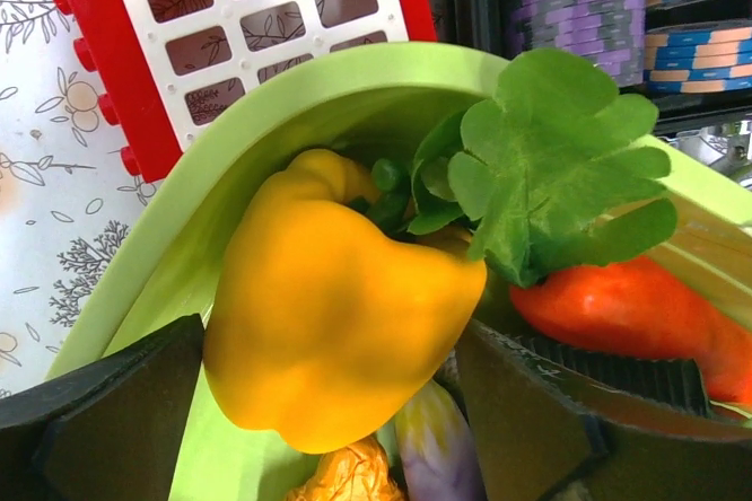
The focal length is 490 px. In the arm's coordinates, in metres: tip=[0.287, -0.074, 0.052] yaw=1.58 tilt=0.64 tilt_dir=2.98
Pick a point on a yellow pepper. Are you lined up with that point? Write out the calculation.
Yellow pepper: at (343, 307)
Where the gripper would land if it went straight down: (327, 327)
Error right in the image ≈ 0.000 m
Error up in the image ≈ 0.019 m
Image right, in the arm's axes = (cos(yaw), sin(yaw)) = (cos(1.58), sin(1.58)) = (-0.009, 1.000)
Image up, in the arm's axes = (-sin(yaw), cos(yaw)) = (-1.000, -0.009)
Move = error right × image right + error up × image up = 0.000 × (-0.009, 1.000) + 0.019 × (-1.000, -0.009) = (-0.019, 0.000) m
Goal = tip + move = (0.287, -0.074) + (-0.019, 0.000) = (0.268, -0.074) m
Length of the move = √((-0.019)² + 0.000²) = 0.019 m
Lined up (within 0.02 m)? 0.019 < 0.02, so yes
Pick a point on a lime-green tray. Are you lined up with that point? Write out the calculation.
Lime-green tray: at (357, 103)
Where the gripper would land if it went straight down: (327, 327)
Error right in the image ≈ 0.003 m
Error up in the image ≈ 0.063 m
Image right, in the arm's axes = (cos(yaw), sin(yaw)) = (cos(1.58), sin(1.58)) = (-0.009, 1.000)
Image up, in the arm's axes = (-sin(yaw), cos(yaw)) = (-1.000, -0.009)
Move = error right × image right + error up × image up = 0.003 × (-0.009, 1.000) + 0.063 × (-1.000, -0.009) = (-0.063, 0.002) m
Goal = tip + move = (0.287, -0.074) + (-0.063, 0.002) = (0.224, -0.072) m
Length of the move = √((-0.063)² + 0.002²) = 0.063 m
Lined up (within 0.02 m)? 0.063 ≥ 0.02, so no
